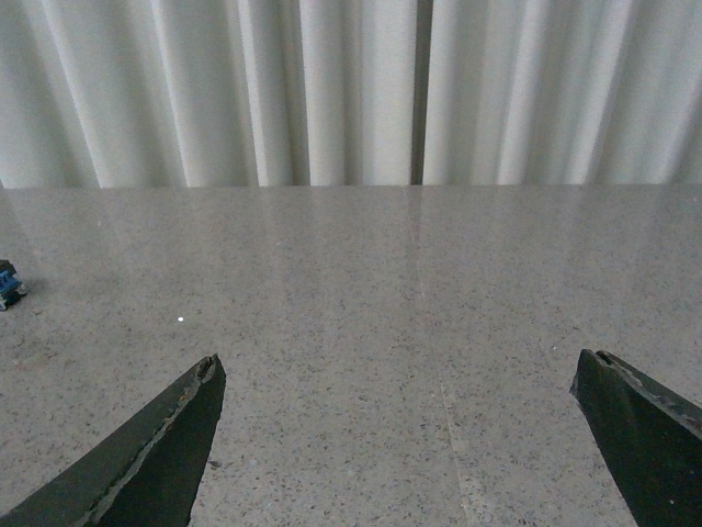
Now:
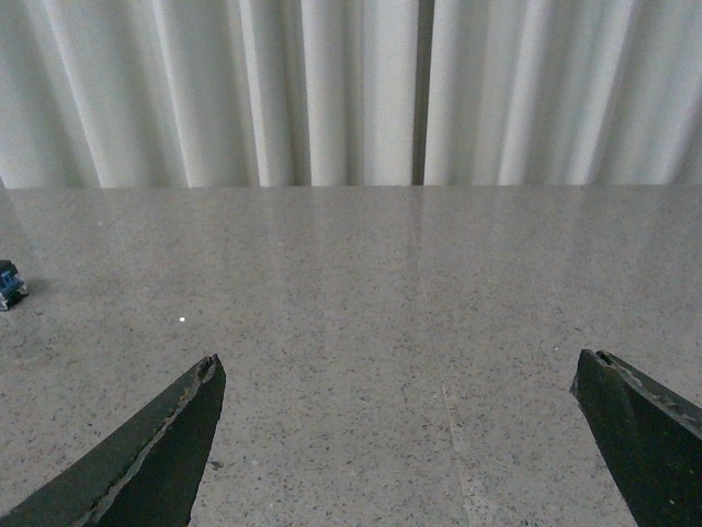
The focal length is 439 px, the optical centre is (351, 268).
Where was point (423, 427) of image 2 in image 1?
[422, 427]
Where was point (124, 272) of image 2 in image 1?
[123, 272]
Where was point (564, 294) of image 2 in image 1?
[562, 294]
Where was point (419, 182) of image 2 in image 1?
[418, 182]
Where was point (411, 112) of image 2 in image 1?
[410, 112]
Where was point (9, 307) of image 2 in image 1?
[7, 307]
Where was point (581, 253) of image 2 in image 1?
[580, 252]
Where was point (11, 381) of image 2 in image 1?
[9, 381]
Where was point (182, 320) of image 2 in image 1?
[180, 319]
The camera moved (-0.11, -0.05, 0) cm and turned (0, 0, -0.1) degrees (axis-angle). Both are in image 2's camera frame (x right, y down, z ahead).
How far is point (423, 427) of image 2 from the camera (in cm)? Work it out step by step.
Match in image 1: (422, 427)
Lens distortion: small
Without the rotation = (422, 427) rotated by (0, 0, 0.1) degrees = (422, 427)
Shift in x = 422 - 423 = -1 px, too small to triangulate
Depth by eye: about 28.4 cm
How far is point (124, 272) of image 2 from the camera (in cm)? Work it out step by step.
Match in image 1: (123, 272)
Lens distortion: small
Without the rotation = (123, 272) rotated by (0, 0, 0.1) degrees = (123, 272)
Shift in x = 123 - 124 = -1 px, too small to triangulate
Depth by eye: about 45.7 cm
